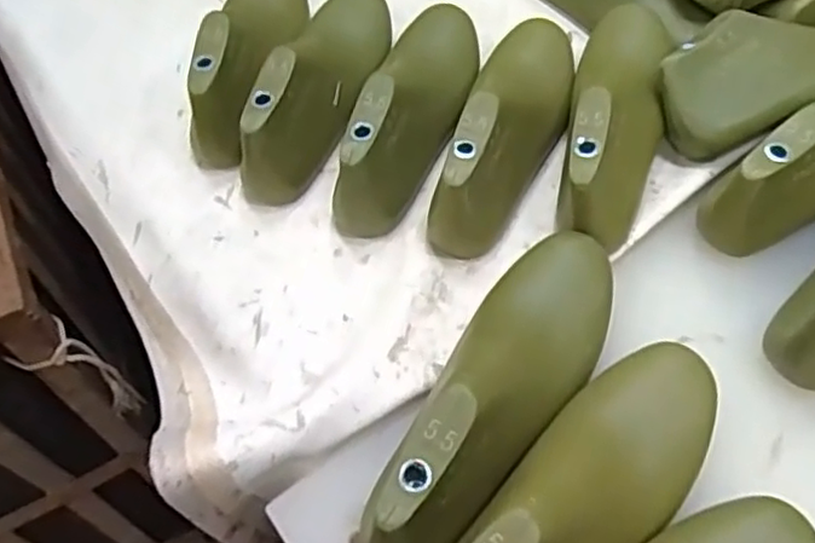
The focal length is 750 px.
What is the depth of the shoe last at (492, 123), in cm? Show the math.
Edges: (556, 24), (446, 256)
True size ~ 19.1 cm
Size in the image = sqrt((556 - 446)**2 + (256 - 24)**2) = 257 px
Distance = focal length * true size / size in the image = 750 * 19.1 / 257 = 55.7 cm
